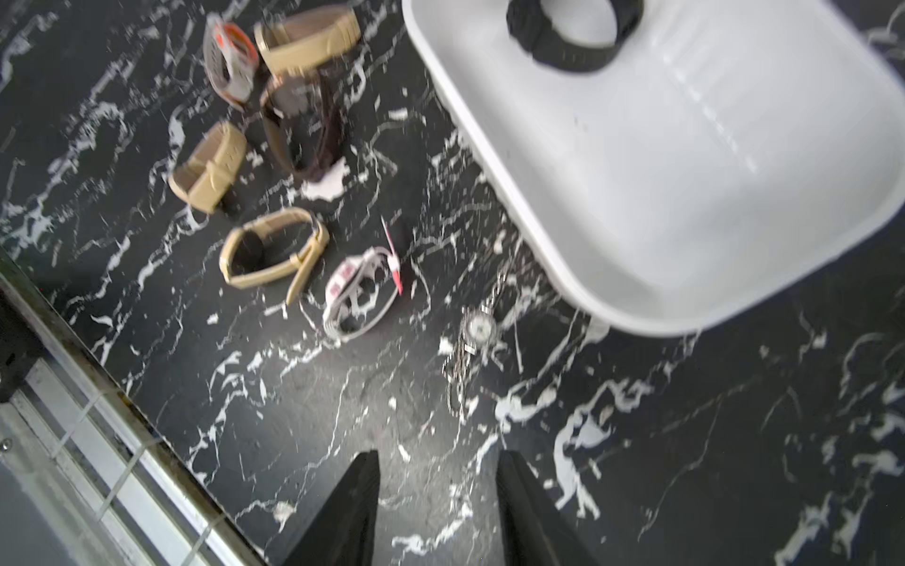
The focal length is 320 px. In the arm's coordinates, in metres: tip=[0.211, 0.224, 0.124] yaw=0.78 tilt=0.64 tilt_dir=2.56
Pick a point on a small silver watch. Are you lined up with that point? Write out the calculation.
Small silver watch: pixel (480, 326)
Spot straight below the gripper: (469, 397)
Gap right in the picture: about 0.008 m
Gap up in the picture: about 0.045 m
Picture right, in the arm's axes = (cos(yaw), sin(yaw)) = (cos(0.78), sin(0.78)) = (0.711, 0.703)
Picture up, in the arm's axes = (-sin(yaw), cos(yaw)) = (-0.703, 0.711)
Move = gap right * picture right + gap up * picture up = 0.008 * (0.711, 0.703) + 0.045 * (-0.703, 0.711) = (-0.026, 0.038) m
New position = tip + move = (0.211, 0.224) + (-0.026, 0.038) = (0.185, 0.262) m
Length of the move = sqrt((-0.026)^2 + 0.038^2) = 0.046 m
Lined up (within 0.02 m)? 0.046 >= 0.02, so no
